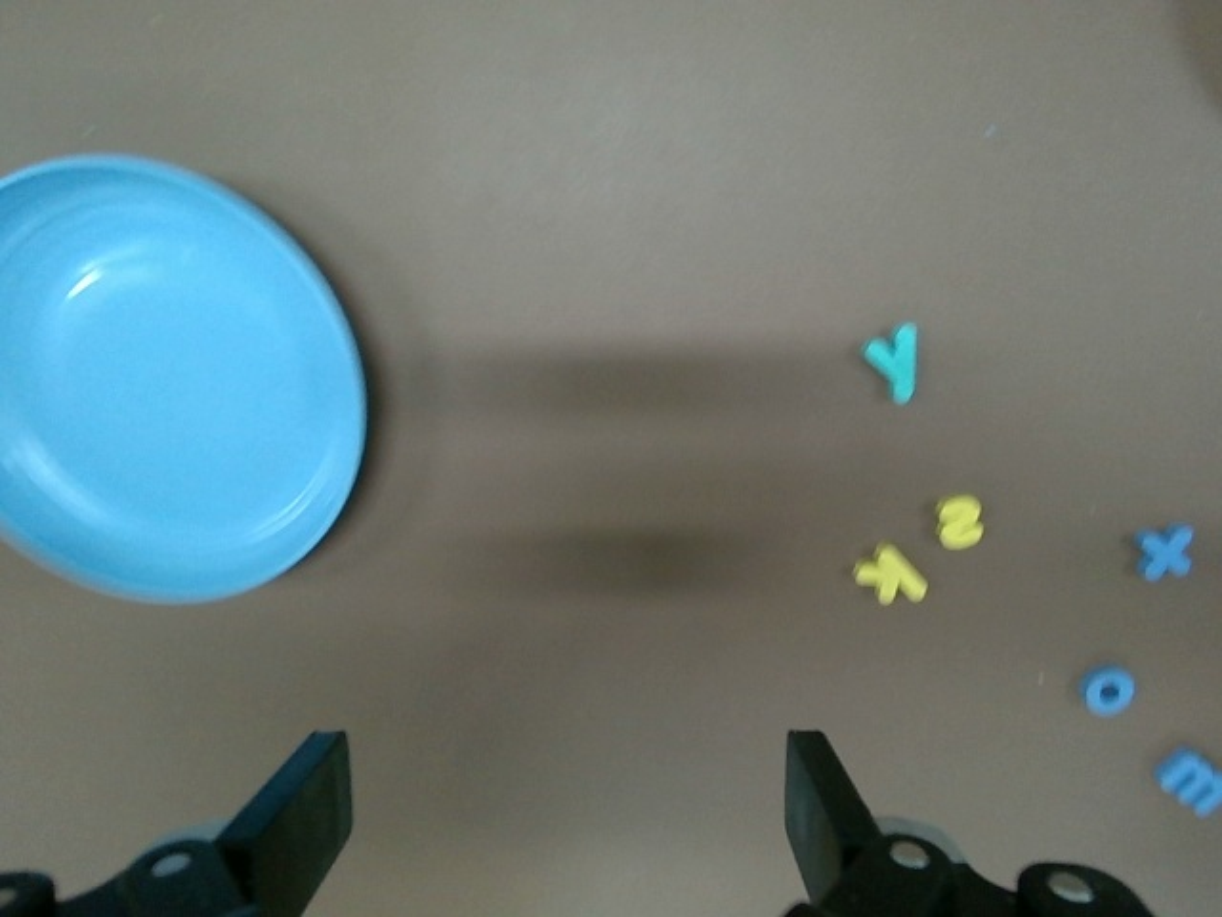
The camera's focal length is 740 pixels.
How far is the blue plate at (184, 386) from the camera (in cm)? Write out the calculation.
Real span ≈ 19.7 cm
Edges: (182, 170), (182, 600)
Apparent span = 600 - 170 = 430 px
Depth = focal length · real span / apparent span = 740 · 19.7 / 430 = 33.9 cm
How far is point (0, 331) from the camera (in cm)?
32.6
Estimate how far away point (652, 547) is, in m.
0.37
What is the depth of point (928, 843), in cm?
10.5
